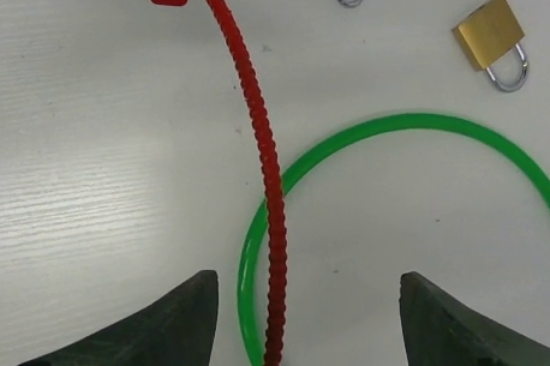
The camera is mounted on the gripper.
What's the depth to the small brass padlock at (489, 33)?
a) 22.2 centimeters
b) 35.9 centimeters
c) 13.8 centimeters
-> b
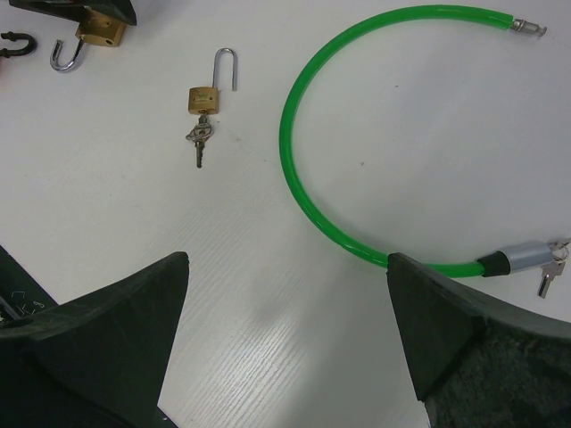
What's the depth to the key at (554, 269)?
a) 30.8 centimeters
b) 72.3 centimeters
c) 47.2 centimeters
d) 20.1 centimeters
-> a
